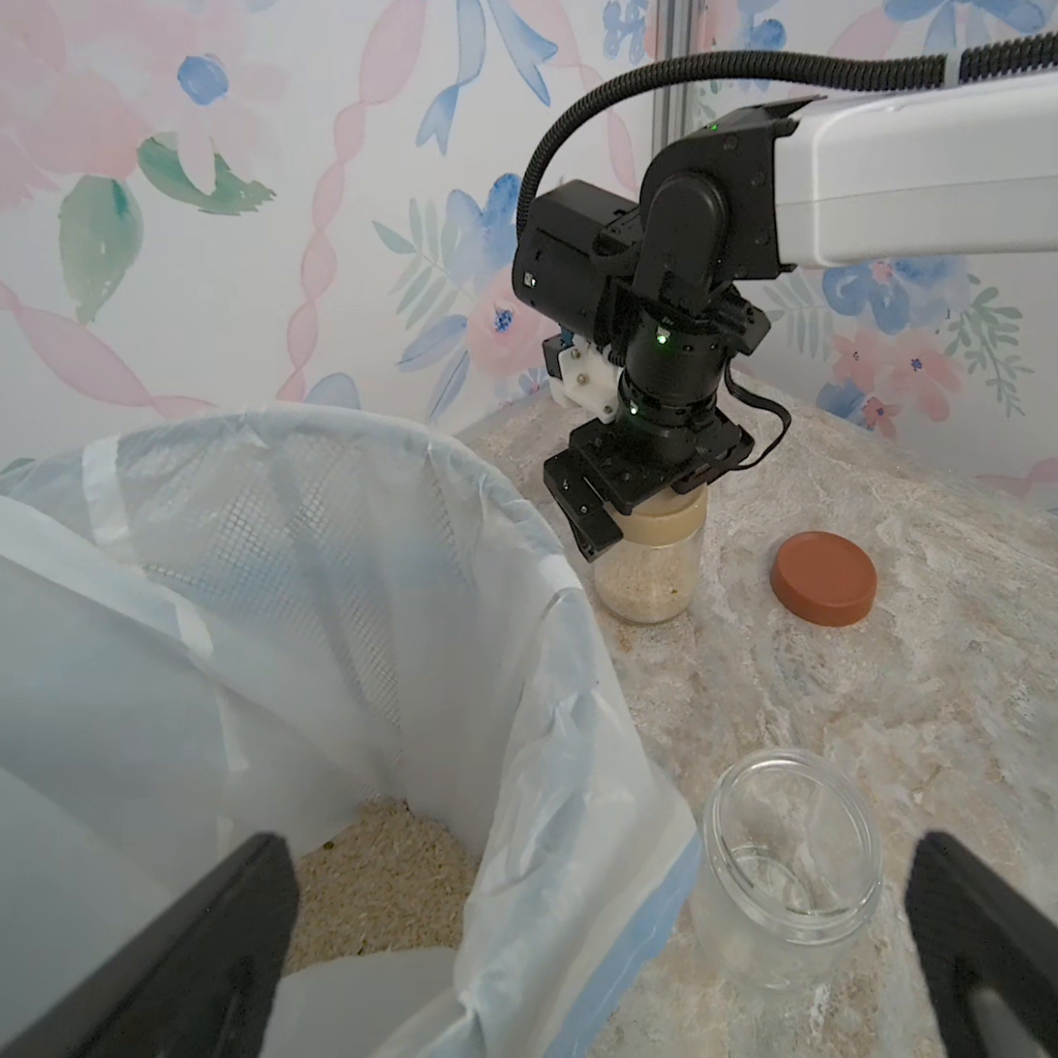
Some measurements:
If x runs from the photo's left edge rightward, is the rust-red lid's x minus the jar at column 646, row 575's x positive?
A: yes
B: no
A
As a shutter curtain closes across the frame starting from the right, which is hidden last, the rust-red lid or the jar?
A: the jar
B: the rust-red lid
A
